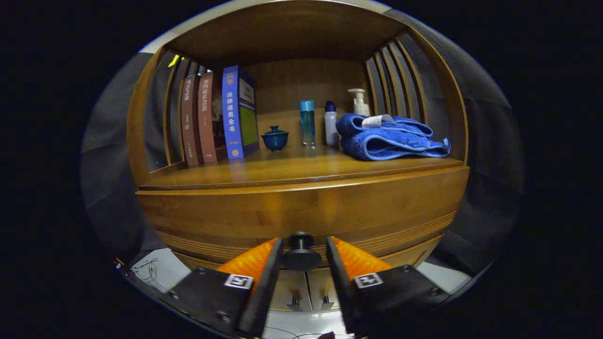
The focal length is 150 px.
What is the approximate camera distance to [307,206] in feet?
0.429

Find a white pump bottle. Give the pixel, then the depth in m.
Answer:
[360, 102], 0.346 m

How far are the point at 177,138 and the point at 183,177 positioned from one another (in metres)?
0.163

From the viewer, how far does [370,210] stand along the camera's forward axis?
0.134 metres

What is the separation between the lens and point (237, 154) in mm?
323

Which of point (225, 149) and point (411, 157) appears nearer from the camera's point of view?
point (411, 157)

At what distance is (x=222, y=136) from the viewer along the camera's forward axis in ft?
1.094

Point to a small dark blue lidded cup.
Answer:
[275,138]

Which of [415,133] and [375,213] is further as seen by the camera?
[415,133]

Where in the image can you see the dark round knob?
(300, 252)

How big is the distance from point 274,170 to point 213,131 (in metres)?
0.232

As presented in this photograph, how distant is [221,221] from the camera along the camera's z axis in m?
0.132

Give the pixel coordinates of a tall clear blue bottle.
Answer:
(307,123)

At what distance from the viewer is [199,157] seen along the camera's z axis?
293 mm

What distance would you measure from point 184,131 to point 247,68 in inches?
13.42

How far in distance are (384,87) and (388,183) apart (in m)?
0.373

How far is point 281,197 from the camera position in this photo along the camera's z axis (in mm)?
127

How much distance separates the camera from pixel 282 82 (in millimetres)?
404

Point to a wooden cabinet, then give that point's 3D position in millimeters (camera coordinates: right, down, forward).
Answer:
(301, 197), at (-3, 21, 128)

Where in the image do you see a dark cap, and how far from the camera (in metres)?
(330, 106), 0.360 metres

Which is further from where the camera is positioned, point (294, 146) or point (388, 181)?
point (294, 146)

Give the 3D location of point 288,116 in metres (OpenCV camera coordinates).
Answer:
(-0.052, -0.211, 0.444)

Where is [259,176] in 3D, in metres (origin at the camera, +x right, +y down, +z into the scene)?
(-0.047, 0.001, 0.157)
